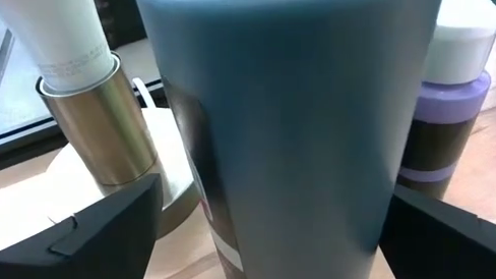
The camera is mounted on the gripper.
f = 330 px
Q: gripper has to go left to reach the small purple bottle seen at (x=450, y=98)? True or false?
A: False
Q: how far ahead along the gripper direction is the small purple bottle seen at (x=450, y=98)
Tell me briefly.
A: Around 0.5 inches forward.
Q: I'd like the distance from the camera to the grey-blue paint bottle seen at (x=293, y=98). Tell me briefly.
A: Depth: 2.0 inches.
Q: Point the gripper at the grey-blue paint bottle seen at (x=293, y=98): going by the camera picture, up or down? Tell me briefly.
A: Move the hand up.
